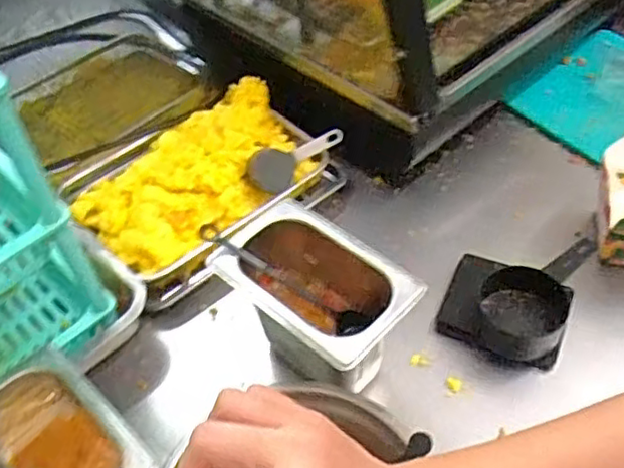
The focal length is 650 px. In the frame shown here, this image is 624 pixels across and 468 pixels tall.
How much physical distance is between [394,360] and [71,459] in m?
0.317

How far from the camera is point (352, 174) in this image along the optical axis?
859mm

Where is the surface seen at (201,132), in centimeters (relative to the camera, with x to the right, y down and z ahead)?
(-14.1, -13.0, 82.9)

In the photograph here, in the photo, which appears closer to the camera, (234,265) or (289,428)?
(289,428)

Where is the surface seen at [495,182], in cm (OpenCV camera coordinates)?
(23.9, -6.7, 84.4)

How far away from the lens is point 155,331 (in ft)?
2.451

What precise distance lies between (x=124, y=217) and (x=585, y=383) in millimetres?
528

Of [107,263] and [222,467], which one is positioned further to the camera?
[107,263]

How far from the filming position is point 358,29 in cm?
81.2

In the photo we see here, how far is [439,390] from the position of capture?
0.660 m

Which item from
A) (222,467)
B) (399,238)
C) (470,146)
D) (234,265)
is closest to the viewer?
(222,467)

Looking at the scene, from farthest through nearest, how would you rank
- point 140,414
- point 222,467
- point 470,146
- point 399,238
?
point 470,146 → point 399,238 → point 140,414 → point 222,467

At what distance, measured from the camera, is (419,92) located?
745mm

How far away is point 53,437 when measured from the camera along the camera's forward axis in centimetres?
56.4

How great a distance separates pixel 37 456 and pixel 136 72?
63.5cm

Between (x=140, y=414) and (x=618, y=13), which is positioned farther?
(x=618, y=13)

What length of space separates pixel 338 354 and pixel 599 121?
1.865ft

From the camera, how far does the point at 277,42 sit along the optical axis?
0.865m

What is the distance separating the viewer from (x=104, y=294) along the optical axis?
0.663 m

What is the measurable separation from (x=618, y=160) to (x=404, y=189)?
0.821 ft

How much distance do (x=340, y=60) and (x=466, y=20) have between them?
18.6 cm

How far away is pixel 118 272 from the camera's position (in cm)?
70.2

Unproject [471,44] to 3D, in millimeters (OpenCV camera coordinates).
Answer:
(204, -242, 830)
